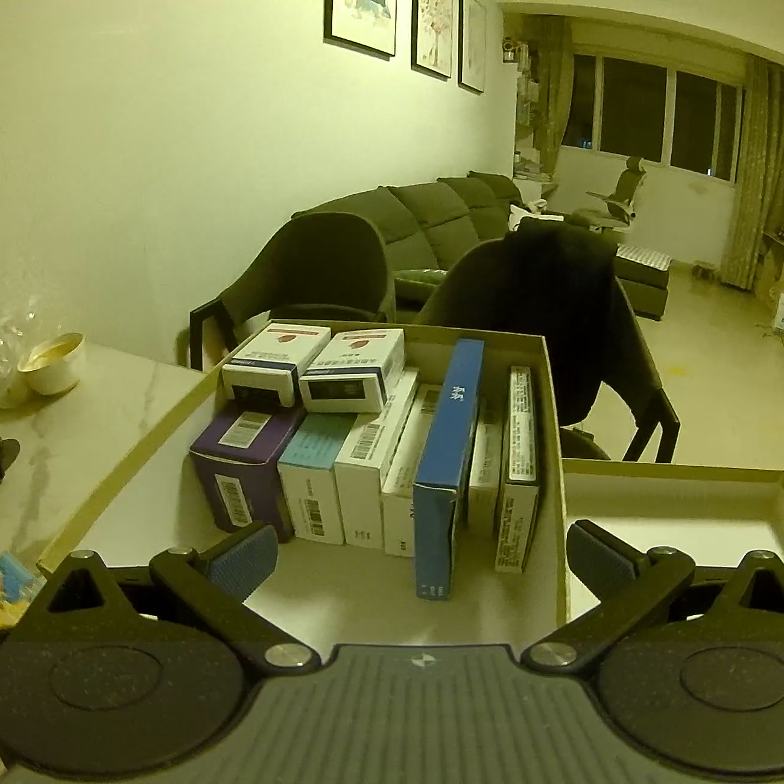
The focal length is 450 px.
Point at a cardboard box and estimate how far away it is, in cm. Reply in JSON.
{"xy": [305, 467], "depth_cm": 28.0}
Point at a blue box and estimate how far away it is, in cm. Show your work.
Position in the image: (442, 469)
Endpoints: (419, 464), (467, 471)
Span in pixels = sqrt((467 - 419)^2 + (471 - 464)^2) = 49 px
Actual span ≈ 2.7 cm
Distance = focal length * actual span / span in pixels = 450 * 2.7 / 49 = 24.8 cm
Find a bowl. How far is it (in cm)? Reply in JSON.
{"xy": [50, 368], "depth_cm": 44.6}
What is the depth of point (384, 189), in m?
1.603
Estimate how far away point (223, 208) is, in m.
1.009
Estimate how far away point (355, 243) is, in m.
1.042
